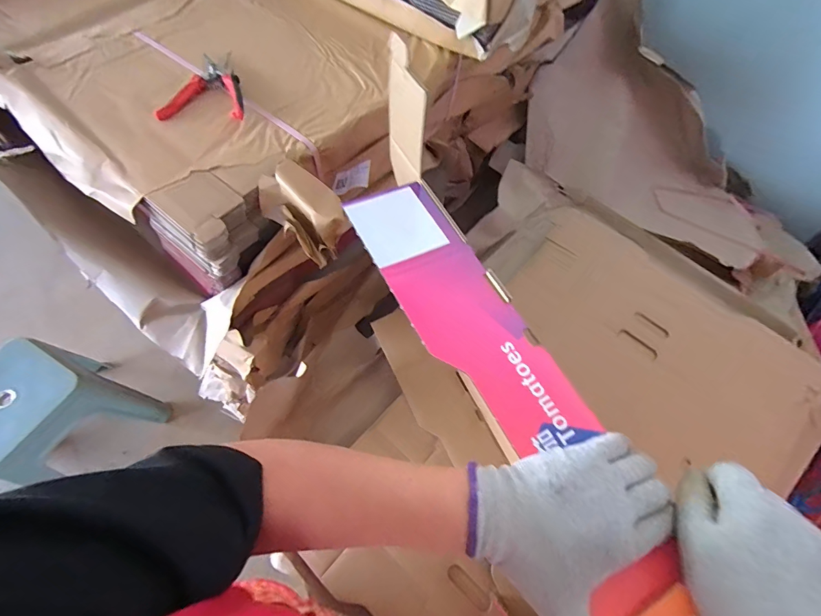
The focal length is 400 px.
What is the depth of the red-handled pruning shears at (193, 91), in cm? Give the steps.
Opposite edges: (154, 113), (244, 113)
Physical size across the view: about 14.1 cm
Apparent size = 244 - 154 = 90 px
Depth = focal length * physical size / apparent size = 400 * 14.1 / 90 = 62.7 cm
